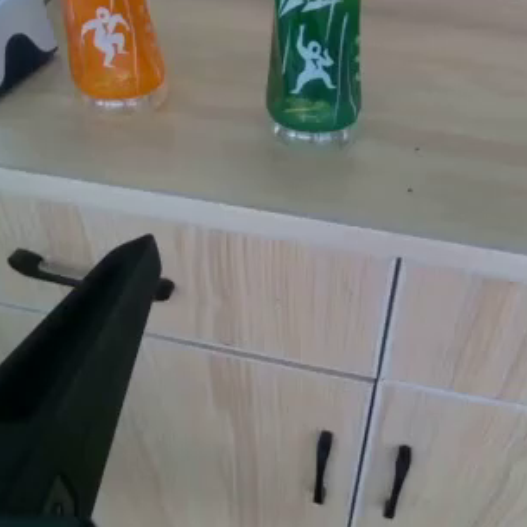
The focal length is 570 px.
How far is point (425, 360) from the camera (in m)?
0.427
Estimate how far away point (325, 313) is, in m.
0.405
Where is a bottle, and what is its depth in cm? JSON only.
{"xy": [315, 99], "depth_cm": 37.4}
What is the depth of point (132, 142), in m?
0.408
